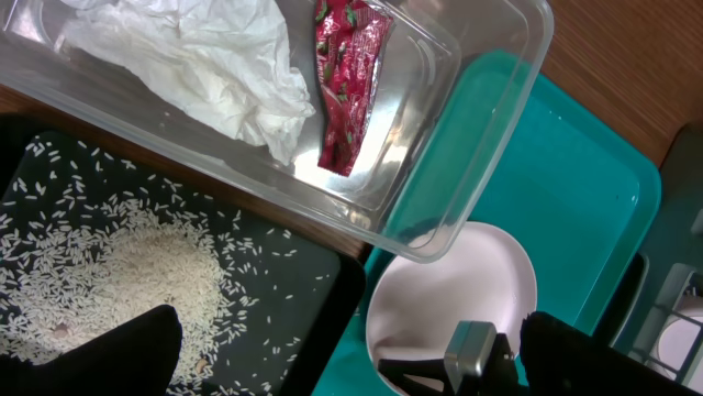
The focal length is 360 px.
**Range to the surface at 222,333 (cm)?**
About 30.2 centimetres

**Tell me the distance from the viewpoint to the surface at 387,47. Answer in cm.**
About 30.0 centimetres

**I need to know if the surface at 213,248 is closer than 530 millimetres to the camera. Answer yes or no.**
Yes

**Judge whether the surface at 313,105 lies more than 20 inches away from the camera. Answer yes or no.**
No

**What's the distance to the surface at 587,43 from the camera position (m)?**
About 0.366 metres

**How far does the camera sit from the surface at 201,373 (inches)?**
About 11.9 inches

